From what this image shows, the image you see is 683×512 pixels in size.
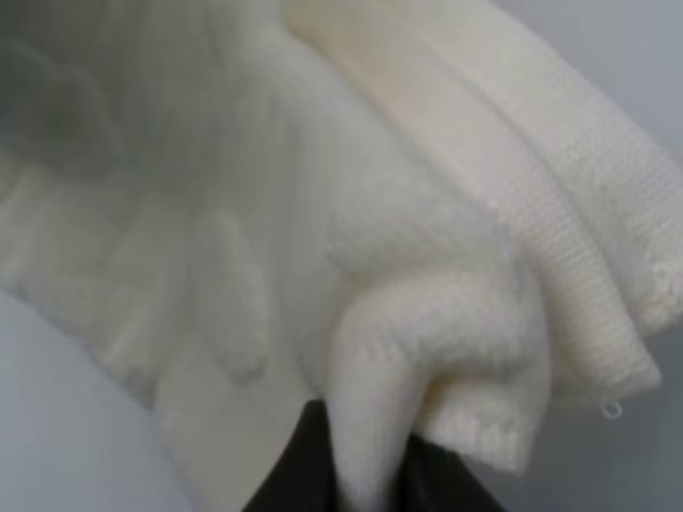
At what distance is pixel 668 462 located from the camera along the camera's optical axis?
18.8 cm

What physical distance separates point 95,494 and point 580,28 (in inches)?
7.76

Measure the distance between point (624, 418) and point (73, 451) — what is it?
6.53 inches

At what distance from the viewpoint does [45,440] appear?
204mm

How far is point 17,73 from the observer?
0.604 ft

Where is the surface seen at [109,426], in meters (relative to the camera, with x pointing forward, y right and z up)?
(0.201, -0.072, -0.051)

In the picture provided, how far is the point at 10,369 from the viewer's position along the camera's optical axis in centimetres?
20.2

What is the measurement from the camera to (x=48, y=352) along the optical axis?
199 millimetres

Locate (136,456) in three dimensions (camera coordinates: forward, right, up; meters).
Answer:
(0.202, -0.064, -0.061)

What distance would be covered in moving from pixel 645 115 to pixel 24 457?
209mm

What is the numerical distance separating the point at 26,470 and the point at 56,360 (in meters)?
0.04

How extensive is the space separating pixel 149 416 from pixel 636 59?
0.17 meters

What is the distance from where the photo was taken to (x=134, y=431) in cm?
20.0

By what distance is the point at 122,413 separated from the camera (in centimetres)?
20.0

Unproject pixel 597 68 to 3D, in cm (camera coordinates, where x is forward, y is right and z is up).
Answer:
(17.6, 6.8, 5.1)

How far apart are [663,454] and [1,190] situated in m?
0.21

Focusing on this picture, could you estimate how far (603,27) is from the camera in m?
0.17

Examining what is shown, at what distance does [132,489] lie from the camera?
8.01 inches
